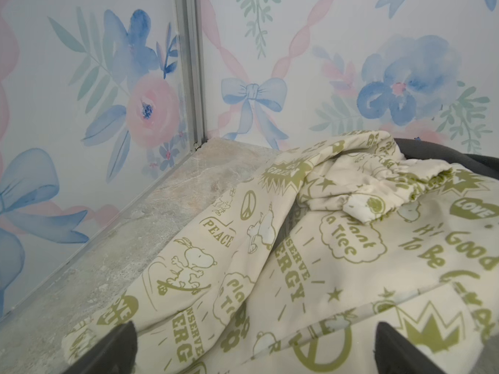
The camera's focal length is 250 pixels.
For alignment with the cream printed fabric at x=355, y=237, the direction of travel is right.
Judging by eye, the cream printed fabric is 15.3 cm from the camera.
